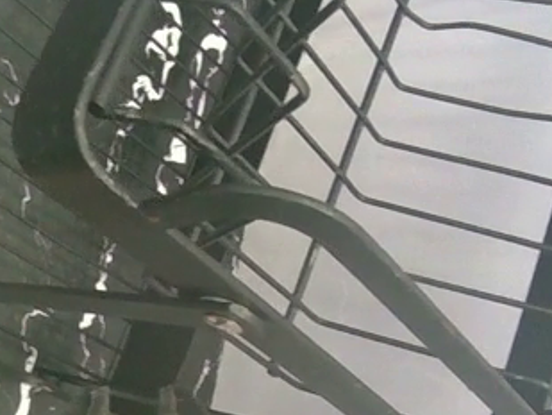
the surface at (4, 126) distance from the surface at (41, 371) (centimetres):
13
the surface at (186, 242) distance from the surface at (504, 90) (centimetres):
38
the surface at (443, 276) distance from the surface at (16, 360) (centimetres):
25
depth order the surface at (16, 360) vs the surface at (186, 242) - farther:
surface at (16, 360)
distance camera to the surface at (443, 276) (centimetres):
46
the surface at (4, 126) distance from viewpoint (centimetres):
38
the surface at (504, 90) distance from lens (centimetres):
48
